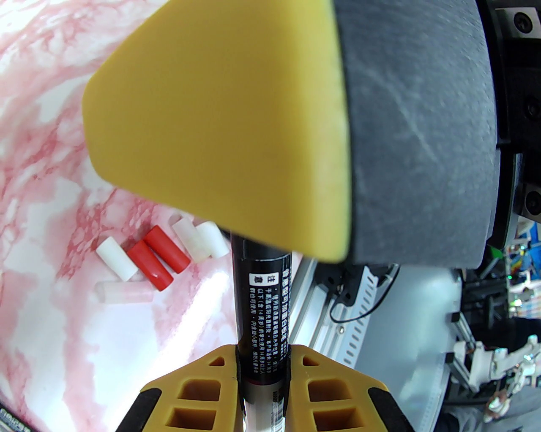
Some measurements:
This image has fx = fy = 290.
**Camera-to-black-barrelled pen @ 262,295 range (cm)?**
Its depth is about 7 centimetres.

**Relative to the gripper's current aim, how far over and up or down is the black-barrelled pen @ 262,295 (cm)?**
The move is 0 centimetres to the right and 4 centimetres up.

